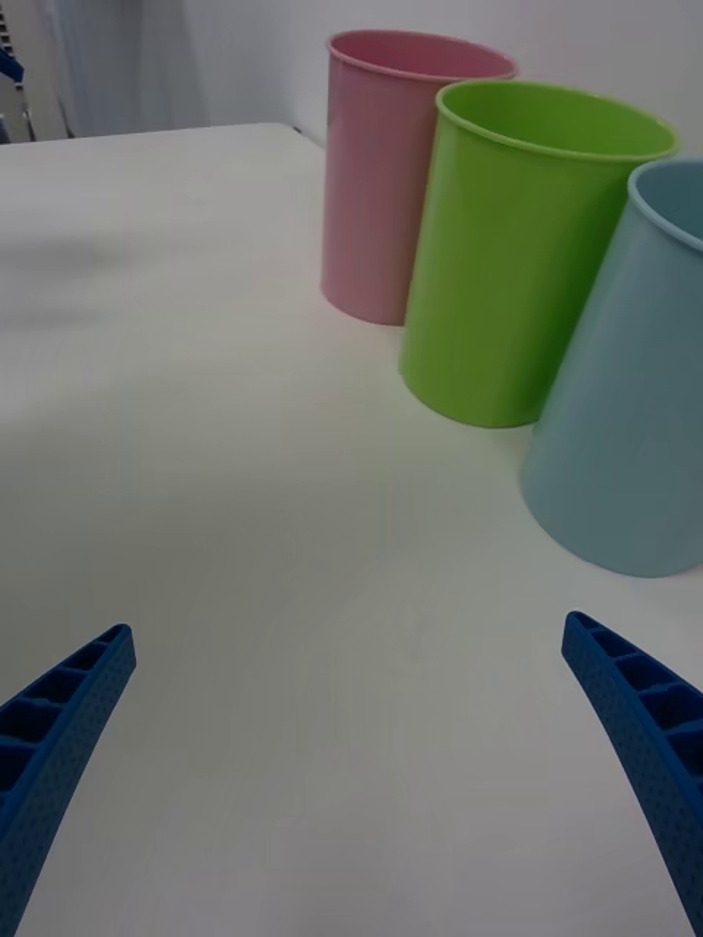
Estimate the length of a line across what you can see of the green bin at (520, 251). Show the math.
Real span: about 26.4 cm
Edge pixels: (514, 426), (562, 86)
Span in the image = sqrt((562 - 514)^2 + (426 - 86)^2) = 343 px
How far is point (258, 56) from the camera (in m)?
1.026
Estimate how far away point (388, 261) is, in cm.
53.6
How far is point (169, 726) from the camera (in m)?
0.304
